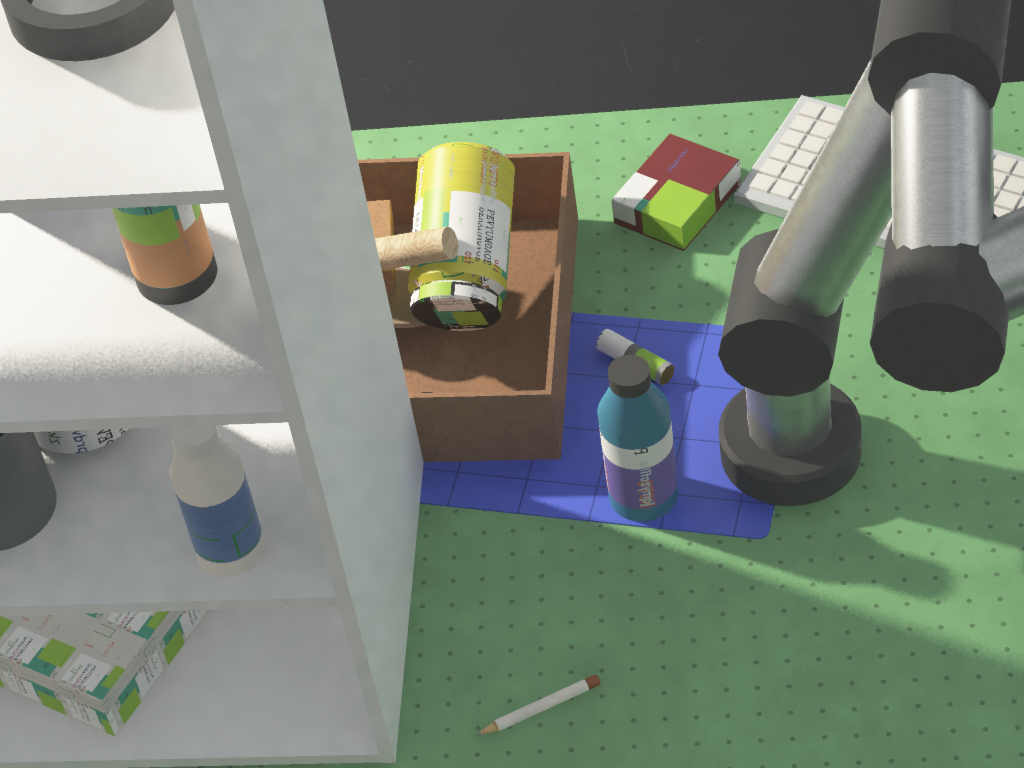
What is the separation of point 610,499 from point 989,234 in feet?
1.487

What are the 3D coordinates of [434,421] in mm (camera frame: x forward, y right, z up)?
(1935, -58, -28)

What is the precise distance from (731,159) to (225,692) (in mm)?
625

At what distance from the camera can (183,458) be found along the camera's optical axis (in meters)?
1.601

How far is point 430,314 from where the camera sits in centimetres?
198.6

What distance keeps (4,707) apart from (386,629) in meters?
0.295

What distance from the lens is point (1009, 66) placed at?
10.927ft

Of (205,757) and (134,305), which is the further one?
(205,757)

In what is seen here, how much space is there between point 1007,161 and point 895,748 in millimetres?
566

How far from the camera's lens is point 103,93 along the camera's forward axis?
1.445 meters

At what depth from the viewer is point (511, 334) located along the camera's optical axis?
204.7 centimetres

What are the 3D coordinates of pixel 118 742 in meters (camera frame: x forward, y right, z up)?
(1.819, -0.278, -0.254)

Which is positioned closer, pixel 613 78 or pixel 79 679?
pixel 79 679

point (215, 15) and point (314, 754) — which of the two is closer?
point (215, 15)

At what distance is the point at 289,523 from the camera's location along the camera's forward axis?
1.696m

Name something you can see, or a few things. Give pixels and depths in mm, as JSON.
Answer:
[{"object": "pen", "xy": [542, 704], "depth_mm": 1803}, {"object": "box", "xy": [676, 191], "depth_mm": 2099}]

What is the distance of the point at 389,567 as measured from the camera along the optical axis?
1799mm

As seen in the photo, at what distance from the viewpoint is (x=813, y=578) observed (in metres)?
1.859
